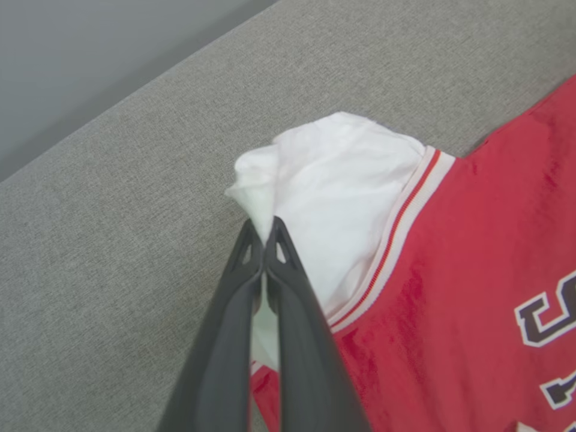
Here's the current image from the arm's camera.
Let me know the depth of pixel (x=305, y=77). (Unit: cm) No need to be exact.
approximately 21 centimeters
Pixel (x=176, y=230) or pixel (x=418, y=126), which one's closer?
pixel (x=176, y=230)
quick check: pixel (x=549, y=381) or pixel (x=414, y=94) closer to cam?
pixel (x=549, y=381)
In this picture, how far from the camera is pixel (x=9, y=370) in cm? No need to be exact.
approximately 15 centimeters
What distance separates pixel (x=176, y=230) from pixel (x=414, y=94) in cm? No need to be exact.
approximately 18 centimeters
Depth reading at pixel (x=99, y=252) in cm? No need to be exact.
approximately 17 centimeters
